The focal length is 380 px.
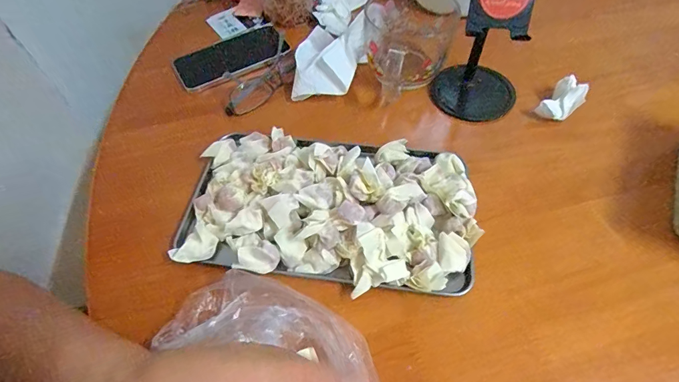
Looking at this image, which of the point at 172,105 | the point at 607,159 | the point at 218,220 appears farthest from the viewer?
the point at 172,105

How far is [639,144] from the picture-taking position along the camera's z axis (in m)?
0.402

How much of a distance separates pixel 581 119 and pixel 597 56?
0.145 metres

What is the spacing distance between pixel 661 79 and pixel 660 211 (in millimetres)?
227

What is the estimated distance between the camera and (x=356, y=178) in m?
0.338

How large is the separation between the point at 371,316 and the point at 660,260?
0.854 ft

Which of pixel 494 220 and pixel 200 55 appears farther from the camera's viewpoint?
pixel 200 55

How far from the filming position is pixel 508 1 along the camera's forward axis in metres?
0.366

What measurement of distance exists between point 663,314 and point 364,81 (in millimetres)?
358

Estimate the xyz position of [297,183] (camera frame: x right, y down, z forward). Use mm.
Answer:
(-39, -6, 347)

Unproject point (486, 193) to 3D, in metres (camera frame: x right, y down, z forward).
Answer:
(0.146, 0.002, 0.375)

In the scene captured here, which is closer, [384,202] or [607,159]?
[384,202]

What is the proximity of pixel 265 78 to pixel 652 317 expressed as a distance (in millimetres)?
458

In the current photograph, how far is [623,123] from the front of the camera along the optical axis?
422 mm

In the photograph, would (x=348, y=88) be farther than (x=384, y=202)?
Yes

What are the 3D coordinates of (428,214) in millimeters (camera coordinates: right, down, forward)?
(80, 21, 338)

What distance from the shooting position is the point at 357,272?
0.312 metres

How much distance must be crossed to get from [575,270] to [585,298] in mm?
26

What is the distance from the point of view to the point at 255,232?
0.337 meters

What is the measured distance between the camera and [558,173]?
394mm

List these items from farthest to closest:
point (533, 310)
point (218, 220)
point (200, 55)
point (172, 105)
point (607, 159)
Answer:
point (200, 55), point (172, 105), point (607, 159), point (218, 220), point (533, 310)

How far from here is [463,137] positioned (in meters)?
0.432

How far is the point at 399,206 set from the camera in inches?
13.04
